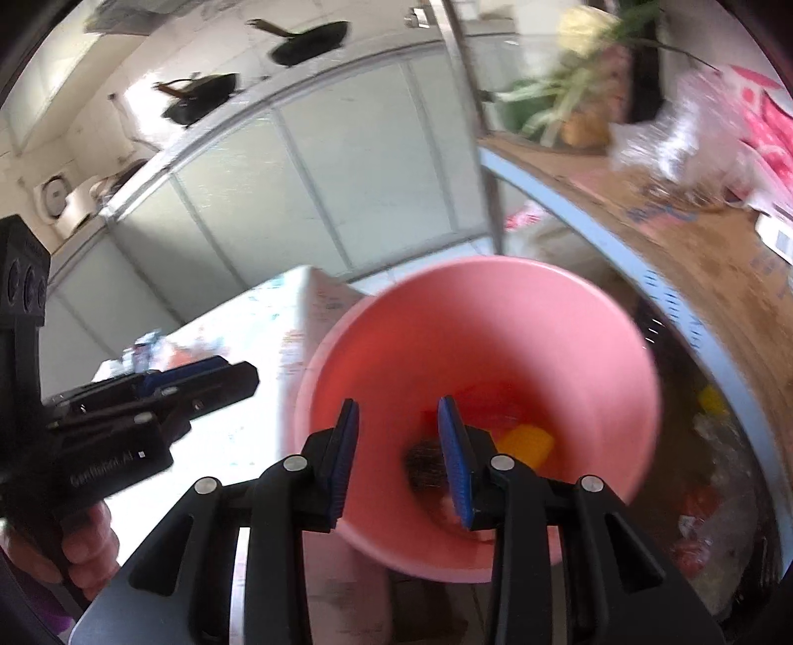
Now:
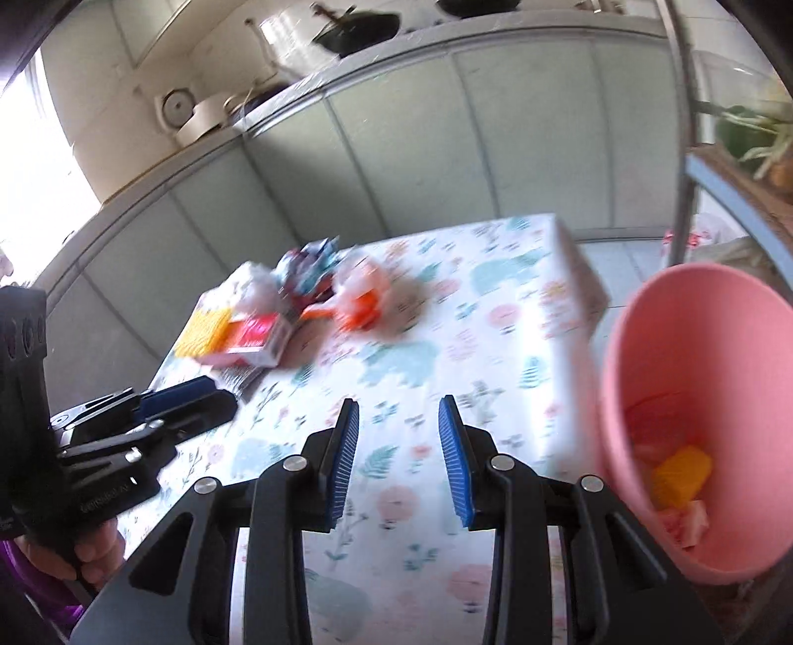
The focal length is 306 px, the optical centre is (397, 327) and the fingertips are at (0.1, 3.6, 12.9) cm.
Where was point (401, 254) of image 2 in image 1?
[203, 329]
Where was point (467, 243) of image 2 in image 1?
[244, 310]
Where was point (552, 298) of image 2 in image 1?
[285, 346]
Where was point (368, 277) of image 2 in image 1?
[171, 359]
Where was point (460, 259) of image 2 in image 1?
[238, 325]
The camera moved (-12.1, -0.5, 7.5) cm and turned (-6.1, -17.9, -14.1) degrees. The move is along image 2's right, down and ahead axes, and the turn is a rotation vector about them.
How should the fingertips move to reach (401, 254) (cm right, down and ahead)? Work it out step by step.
In image 1: (203, 329)
Lens distortion: too large to triangulate
Depth ≈ 29.8 cm
Right of the camera ≈ 0.4 cm
Down from the camera ≈ -7.3 cm
From the fingertips = (right, down, depth) − fingertips = (0.4, -7.3, 29.8) − (0.1, 3.6, 12.9) = (0.3, -10.9, 16.9) cm
Is that point where the fingertips would close? no
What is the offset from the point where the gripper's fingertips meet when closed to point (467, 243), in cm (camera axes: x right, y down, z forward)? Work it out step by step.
In image 1: (244, 310)
Lens distortion: too large to triangulate
Depth ≈ 27.0 cm
Right of the camera ≈ 6.4 cm
Down from the camera ≈ -7.7 cm
From the fingertips = (right, down, depth) − fingertips = (6.4, -7.7, 27.0) − (0.1, 3.6, 12.9) = (6.3, -11.3, 14.1) cm
Is that point where the fingertips would close? no
